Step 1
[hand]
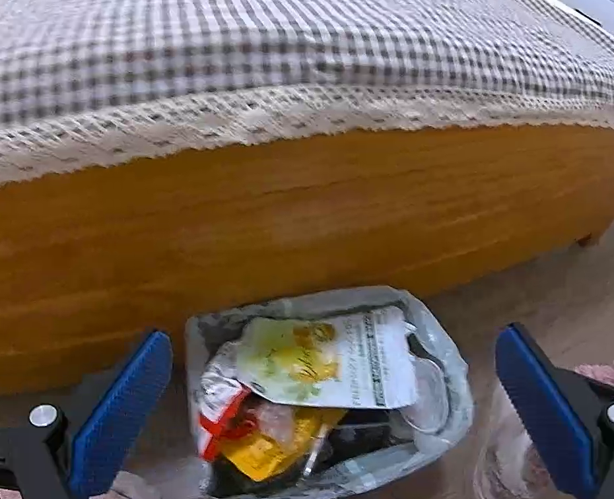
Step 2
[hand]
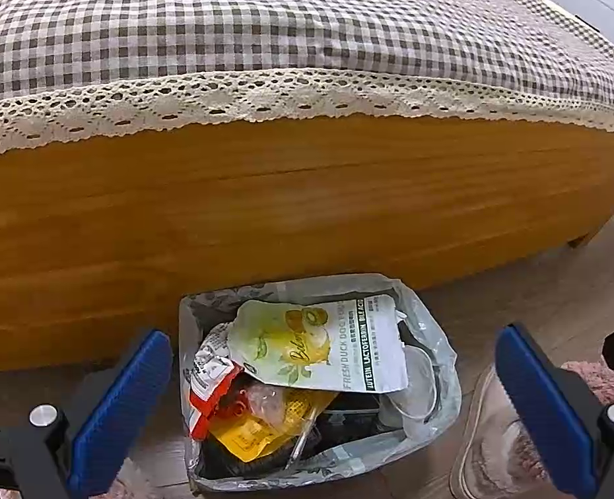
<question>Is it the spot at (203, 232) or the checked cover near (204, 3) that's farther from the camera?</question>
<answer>spot at (203, 232)</answer>
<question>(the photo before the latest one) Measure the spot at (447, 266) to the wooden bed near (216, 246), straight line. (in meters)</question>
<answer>0.350</answer>
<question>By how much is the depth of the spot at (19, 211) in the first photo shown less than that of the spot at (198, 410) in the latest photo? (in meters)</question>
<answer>0.091</answer>
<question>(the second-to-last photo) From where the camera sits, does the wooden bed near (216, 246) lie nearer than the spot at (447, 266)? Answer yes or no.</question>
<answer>yes</answer>
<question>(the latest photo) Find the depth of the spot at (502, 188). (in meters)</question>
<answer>0.464</answer>
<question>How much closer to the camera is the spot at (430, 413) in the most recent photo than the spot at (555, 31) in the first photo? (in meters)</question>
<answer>0.087</answer>
